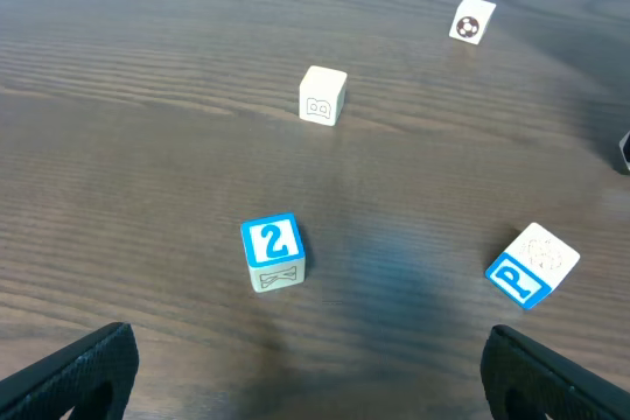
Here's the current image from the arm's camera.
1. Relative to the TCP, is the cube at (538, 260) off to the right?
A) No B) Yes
B
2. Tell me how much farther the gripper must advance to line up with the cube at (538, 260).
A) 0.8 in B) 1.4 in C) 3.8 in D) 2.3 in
C
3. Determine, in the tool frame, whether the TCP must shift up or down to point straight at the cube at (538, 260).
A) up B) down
B
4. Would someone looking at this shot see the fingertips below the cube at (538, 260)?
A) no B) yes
B
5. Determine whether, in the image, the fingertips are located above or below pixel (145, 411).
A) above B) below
A
